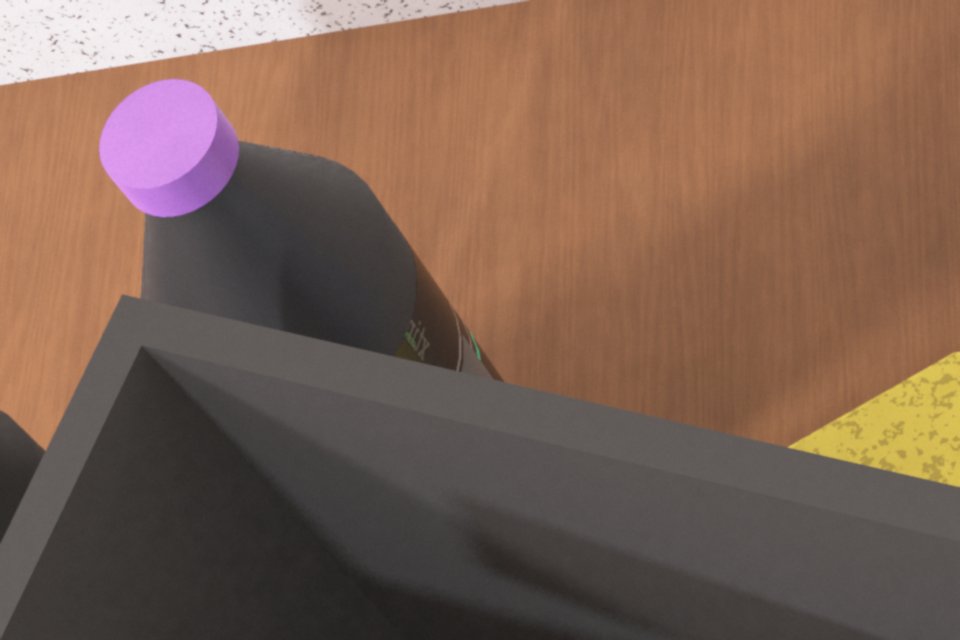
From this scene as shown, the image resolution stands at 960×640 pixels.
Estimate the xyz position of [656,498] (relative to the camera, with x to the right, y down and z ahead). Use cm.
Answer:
(3.6, 3.7, 59.3)

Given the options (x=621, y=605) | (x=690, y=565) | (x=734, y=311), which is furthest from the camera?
(x=734, y=311)

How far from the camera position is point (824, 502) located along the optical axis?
1.843 feet

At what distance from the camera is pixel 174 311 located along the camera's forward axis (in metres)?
0.636

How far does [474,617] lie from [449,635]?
1.03 inches

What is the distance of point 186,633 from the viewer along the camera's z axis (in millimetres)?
674

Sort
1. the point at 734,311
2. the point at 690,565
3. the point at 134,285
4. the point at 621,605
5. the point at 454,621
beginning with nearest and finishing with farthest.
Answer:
the point at 690,565, the point at 621,605, the point at 454,621, the point at 734,311, the point at 134,285

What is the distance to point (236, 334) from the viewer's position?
62.8 cm

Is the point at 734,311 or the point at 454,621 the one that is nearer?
the point at 454,621

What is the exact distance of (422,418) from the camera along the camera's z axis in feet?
1.986

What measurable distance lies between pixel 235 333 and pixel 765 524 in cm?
12.5

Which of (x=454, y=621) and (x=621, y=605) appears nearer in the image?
(x=621, y=605)

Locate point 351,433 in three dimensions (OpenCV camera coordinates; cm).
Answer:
(-2.8, 2.5, 63.3)

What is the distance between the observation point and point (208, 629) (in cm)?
68.2

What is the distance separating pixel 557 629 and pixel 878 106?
0.779 feet

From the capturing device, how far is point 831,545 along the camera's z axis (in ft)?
1.896

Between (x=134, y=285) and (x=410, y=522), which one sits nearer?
(x=410, y=522)

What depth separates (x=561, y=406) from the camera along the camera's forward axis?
1.941 ft

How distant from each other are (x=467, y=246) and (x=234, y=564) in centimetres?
22.9

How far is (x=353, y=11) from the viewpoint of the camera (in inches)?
37.16

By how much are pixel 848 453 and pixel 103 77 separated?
318 millimetres

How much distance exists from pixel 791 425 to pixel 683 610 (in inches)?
7.18

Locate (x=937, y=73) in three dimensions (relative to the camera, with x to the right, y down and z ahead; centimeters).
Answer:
(13.7, -7.4, 86.9)
